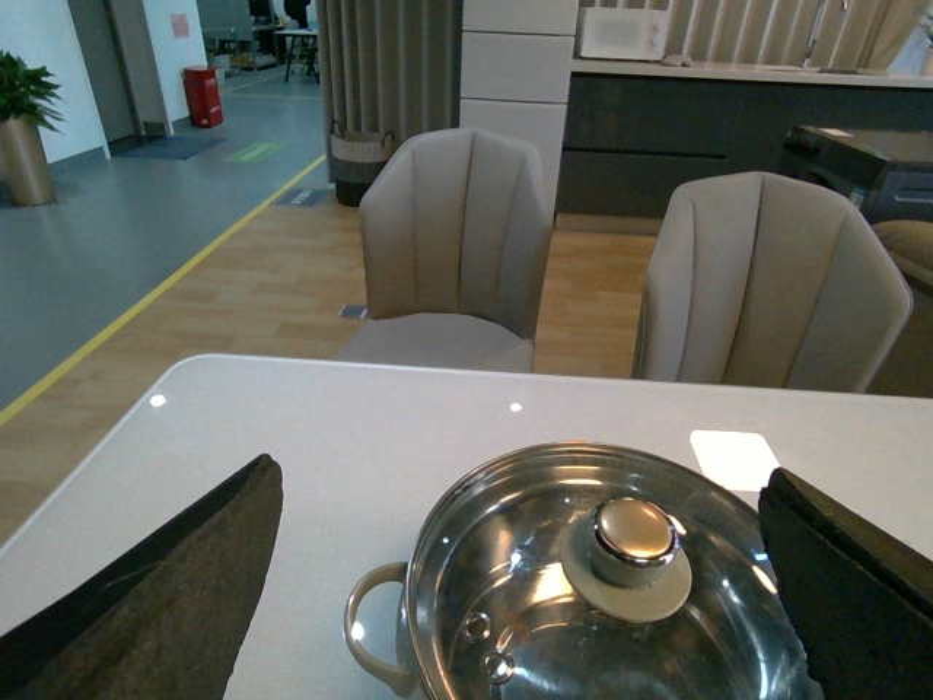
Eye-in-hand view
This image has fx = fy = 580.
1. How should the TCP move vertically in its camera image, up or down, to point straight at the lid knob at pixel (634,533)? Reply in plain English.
Nudge it down.
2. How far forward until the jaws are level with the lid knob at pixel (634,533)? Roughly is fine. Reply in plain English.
The lid knob at pixel (634,533): 14cm.
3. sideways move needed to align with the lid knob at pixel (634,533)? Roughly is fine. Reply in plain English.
Estimate: 8cm to the right.
